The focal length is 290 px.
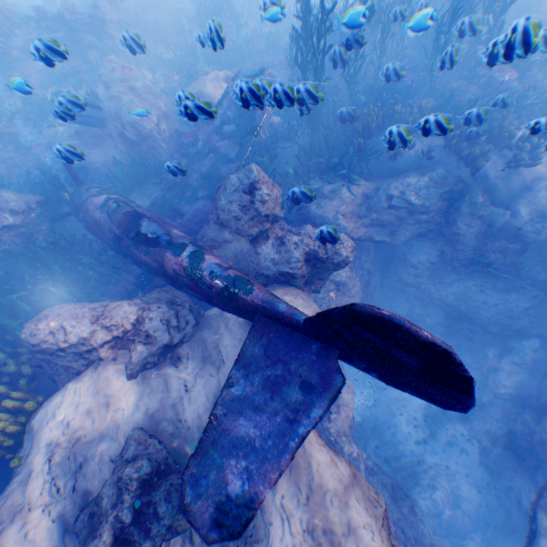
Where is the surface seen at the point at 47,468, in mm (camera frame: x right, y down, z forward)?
(-3533, 3045, 4501)

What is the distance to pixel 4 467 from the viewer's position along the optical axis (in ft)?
17.0

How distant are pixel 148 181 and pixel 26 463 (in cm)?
884

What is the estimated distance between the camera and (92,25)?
591 inches

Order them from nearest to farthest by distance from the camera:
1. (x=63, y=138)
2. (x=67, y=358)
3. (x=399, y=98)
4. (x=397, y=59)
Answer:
(x=67, y=358) < (x=63, y=138) < (x=399, y=98) < (x=397, y=59)

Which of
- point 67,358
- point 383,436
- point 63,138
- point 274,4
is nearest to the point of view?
point 67,358

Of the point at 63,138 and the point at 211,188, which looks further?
the point at 63,138

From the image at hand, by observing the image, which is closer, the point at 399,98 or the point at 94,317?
the point at 94,317

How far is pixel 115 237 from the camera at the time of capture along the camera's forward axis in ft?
22.6

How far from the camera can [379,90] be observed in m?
11.5

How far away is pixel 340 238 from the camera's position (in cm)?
674

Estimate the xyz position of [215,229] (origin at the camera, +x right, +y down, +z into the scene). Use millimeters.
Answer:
(-1390, -1048, 6836)

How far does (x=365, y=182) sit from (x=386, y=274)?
13.0 feet

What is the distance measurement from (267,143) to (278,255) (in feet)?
22.6

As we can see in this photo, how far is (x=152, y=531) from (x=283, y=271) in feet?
15.3

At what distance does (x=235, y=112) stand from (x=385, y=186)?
209 inches

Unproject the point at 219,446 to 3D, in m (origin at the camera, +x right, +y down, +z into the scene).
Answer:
(-0.66, 2.10, 3.53)

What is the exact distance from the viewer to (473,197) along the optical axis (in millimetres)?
8791

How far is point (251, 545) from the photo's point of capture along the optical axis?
3.86 metres

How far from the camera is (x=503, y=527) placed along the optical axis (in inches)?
406

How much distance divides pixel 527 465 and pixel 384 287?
23.5 feet

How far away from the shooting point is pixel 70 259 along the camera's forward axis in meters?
7.82
